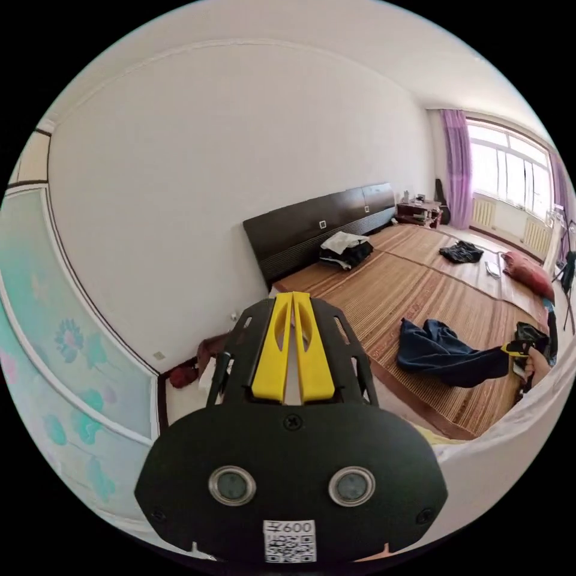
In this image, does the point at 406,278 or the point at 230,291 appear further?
the point at 230,291

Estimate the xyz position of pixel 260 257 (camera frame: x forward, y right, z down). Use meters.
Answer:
(1.673, -0.292, -0.365)

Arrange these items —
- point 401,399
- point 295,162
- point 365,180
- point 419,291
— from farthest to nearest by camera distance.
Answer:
point 365,180 > point 295,162 > point 419,291 > point 401,399

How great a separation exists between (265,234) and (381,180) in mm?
2131

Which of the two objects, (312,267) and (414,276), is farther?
(312,267)

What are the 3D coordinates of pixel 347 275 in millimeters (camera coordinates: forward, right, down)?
(1554, 547, -167)

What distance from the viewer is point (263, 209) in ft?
5.05

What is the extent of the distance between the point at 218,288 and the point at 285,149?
1.60 metres

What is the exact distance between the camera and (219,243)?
148.6 cm

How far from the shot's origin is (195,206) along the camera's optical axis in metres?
1.25

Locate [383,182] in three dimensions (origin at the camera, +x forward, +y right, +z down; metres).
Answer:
(2.122, 1.504, -1.773)

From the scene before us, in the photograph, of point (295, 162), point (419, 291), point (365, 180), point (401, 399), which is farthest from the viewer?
point (365, 180)

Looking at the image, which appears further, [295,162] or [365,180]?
[365,180]

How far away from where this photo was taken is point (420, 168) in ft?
8.15

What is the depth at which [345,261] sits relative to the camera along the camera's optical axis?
4.985 feet

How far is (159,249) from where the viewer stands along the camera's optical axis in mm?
1240

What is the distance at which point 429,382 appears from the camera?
0.62m

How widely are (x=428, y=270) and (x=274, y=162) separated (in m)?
1.80

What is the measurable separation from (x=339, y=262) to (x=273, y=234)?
2.347 ft

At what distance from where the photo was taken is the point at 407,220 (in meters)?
2.30

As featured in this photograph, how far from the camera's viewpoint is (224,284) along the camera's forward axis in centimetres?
166.6

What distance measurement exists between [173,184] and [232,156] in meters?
0.58

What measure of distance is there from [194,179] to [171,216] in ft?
1.27
